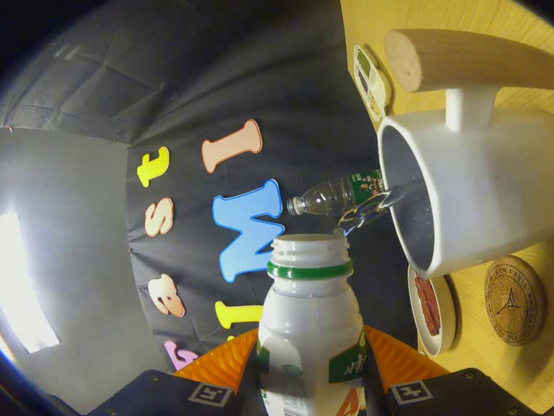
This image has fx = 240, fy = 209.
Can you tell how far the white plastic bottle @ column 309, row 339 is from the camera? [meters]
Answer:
0.084 m
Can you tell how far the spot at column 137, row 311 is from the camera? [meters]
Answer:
1.122 m
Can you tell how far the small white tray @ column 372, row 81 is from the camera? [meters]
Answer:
0.354 m
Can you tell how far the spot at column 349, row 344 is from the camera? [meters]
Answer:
0.086 m
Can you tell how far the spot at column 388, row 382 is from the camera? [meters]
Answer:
0.061 m
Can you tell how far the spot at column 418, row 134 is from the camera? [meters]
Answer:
0.059 m
